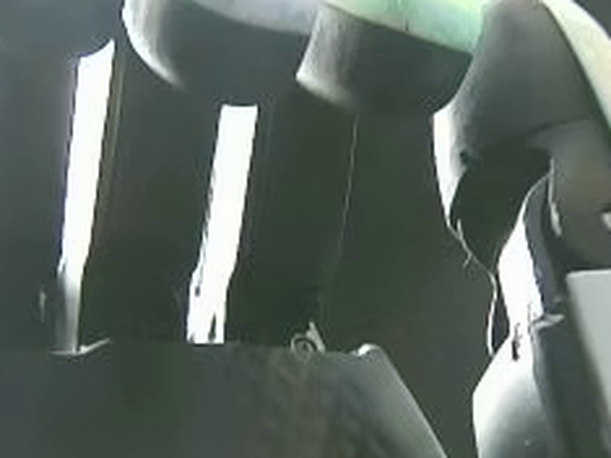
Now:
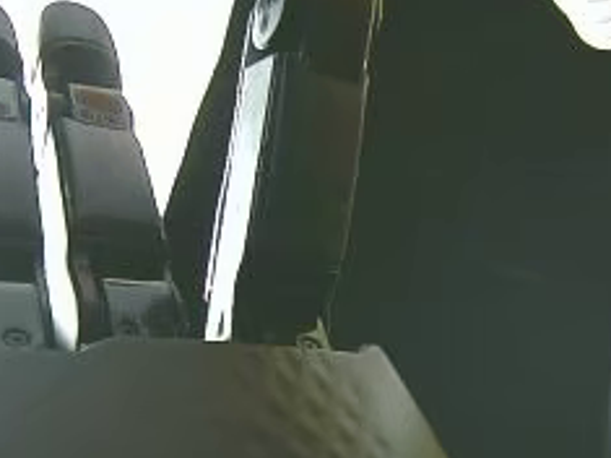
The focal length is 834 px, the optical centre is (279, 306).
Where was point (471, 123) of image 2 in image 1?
out of view
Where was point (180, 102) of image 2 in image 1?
out of view
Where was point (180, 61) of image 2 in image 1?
out of view
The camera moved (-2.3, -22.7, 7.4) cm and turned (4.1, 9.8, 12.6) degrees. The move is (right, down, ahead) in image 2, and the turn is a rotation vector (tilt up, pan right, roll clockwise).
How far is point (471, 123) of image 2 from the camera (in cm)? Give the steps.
In image 1: out of view, so can't triangulate
Depth ~ 69.2 cm
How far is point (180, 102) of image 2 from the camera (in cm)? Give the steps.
In image 1: out of view, so can't triangulate
Depth ~ 51.3 cm
